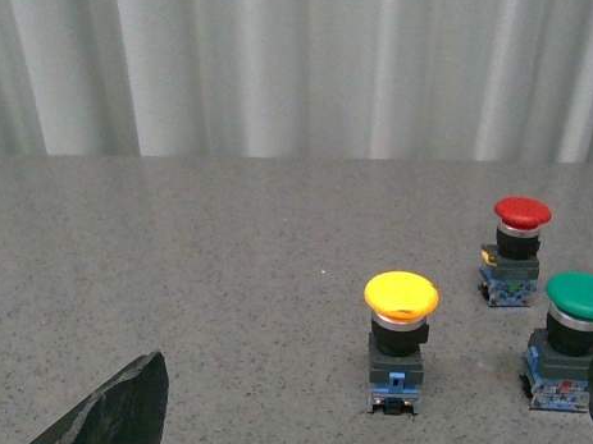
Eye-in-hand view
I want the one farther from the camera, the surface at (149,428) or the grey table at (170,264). The grey table at (170,264)
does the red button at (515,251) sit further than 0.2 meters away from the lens Yes
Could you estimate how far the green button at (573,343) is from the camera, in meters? Roughly 0.263 meters
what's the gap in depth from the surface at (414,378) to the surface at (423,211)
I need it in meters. Roughly 0.261 meters
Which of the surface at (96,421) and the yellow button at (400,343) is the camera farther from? The yellow button at (400,343)
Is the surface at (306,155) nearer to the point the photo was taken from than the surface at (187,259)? No
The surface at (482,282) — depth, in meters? Roughly 0.408 meters
